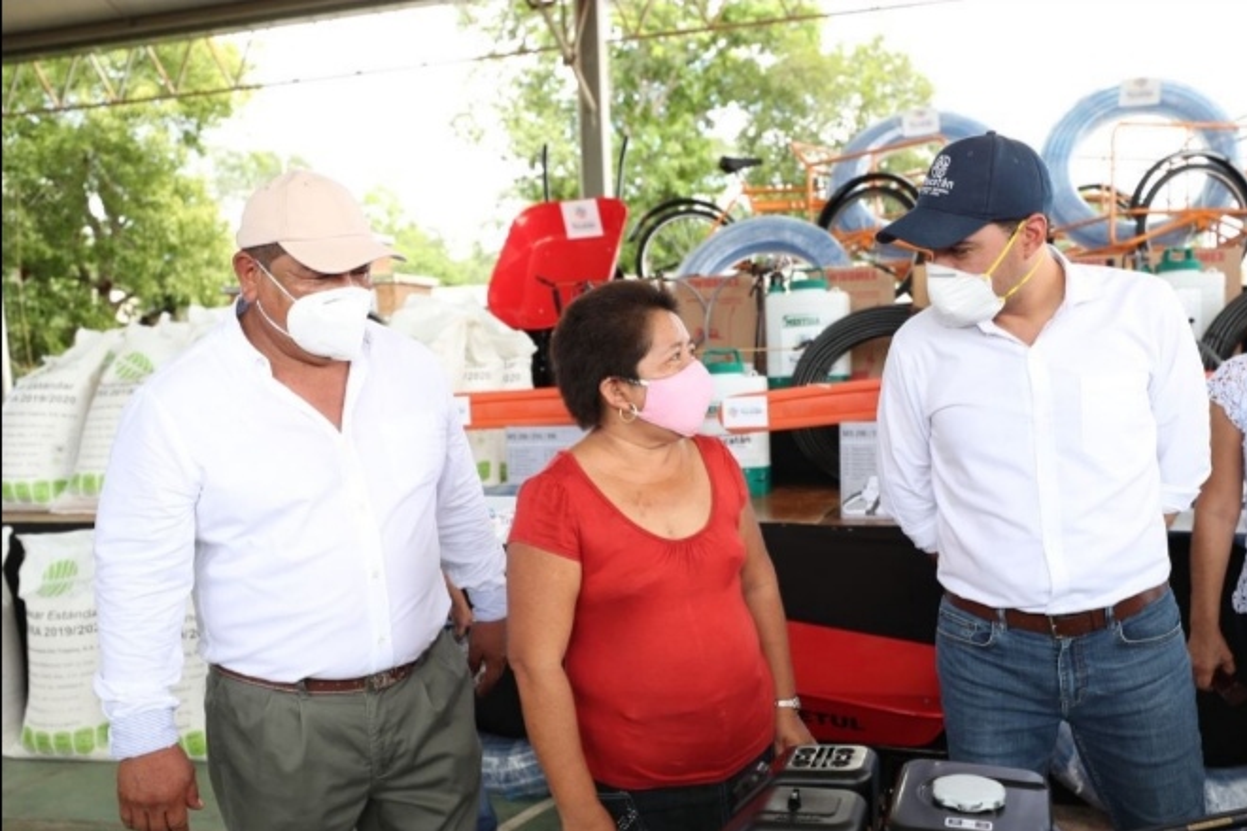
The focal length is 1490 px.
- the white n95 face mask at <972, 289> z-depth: 2.0 metres.
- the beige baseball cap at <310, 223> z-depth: 2.0 metres.
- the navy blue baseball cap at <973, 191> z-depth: 2.0 metres.
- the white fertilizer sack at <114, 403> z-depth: 3.9 metres.
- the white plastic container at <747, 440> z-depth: 3.3 metres.
